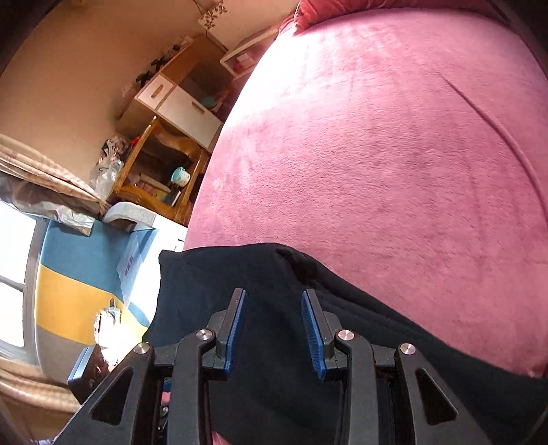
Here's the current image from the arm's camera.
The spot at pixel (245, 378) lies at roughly 6.2 inches from the camera.
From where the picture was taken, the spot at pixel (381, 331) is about 4.5 inches away.
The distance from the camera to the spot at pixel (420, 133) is 5.8 inches.
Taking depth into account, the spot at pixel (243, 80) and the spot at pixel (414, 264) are 59.2 inches apart.
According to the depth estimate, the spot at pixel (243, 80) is 44.2 inches from the camera.
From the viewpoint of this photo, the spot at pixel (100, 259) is 35.0 inches away.
